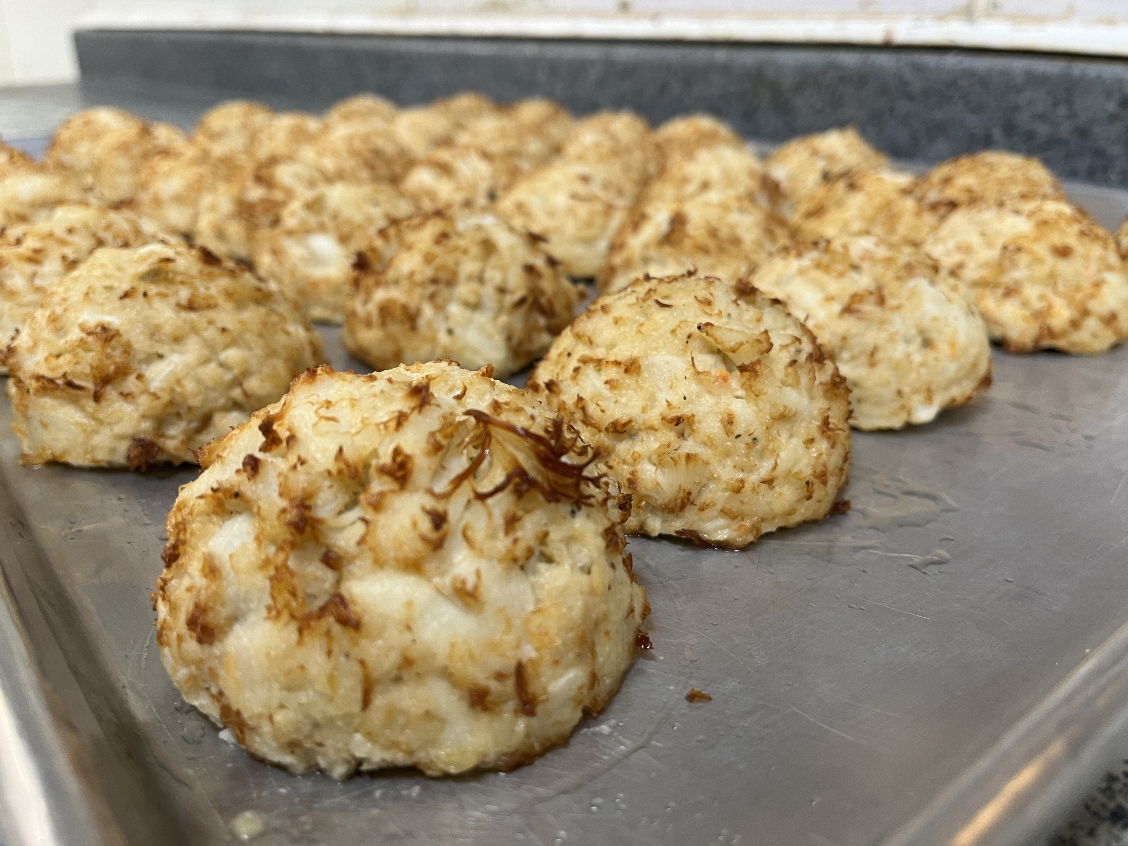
The estimated width of the crab cake at (397, 579) is 5.8 cm.
The estimated depth of the crab cake at (397, 579) from the camera is 16.8 cm.
